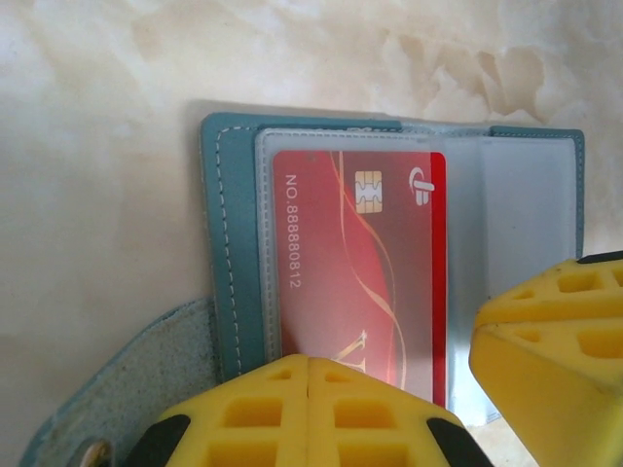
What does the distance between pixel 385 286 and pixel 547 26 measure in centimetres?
13.1

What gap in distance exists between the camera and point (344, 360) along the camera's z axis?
3.93 inches

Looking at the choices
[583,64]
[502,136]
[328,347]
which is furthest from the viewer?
[583,64]

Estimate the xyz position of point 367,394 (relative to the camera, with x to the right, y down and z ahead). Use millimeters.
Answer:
(12, 30, 72)

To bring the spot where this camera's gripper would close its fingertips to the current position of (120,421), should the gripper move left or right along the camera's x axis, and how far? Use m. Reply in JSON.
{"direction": "left", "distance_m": 0.037}

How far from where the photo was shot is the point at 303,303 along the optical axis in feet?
0.306

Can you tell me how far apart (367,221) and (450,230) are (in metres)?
0.033

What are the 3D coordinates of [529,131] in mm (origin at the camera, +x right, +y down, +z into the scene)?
(86, -40, 145)

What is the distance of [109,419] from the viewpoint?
0.236 ft

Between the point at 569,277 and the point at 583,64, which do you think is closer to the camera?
the point at 569,277

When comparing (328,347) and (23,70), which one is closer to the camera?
(23,70)

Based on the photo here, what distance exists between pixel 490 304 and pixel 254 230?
0.071 m

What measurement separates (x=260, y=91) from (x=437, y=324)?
83 mm

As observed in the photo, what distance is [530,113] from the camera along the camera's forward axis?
0.485 feet

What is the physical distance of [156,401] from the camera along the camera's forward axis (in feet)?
0.258

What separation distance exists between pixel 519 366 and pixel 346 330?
0.042 m

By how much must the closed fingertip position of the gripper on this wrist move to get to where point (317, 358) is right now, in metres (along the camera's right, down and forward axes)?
(0.002, -0.006, -0.005)

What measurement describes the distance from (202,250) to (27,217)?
0.034m

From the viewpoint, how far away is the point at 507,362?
0.304 ft

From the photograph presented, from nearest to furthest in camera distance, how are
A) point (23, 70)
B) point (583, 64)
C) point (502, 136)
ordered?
point (23, 70) → point (502, 136) → point (583, 64)

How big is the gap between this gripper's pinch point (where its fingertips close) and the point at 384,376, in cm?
2.5

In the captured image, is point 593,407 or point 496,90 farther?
point 496,90

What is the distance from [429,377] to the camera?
0.115 m

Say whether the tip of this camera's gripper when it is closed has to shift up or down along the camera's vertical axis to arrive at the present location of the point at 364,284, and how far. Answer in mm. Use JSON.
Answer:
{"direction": "up", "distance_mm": 22}

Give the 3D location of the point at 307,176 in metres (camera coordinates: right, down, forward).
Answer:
(0.001, -0.014, 0.092)

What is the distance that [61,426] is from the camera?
68mm

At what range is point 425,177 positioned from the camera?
0.359 feet
